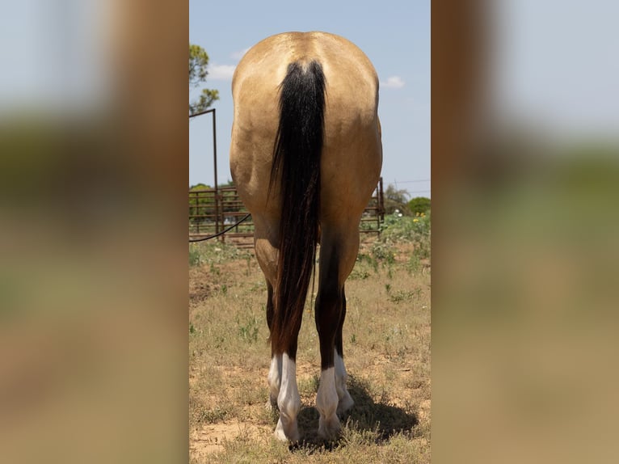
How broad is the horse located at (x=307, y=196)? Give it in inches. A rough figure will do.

Probably around 19 in.

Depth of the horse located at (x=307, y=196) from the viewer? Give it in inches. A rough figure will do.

Its depth is about 115 in.

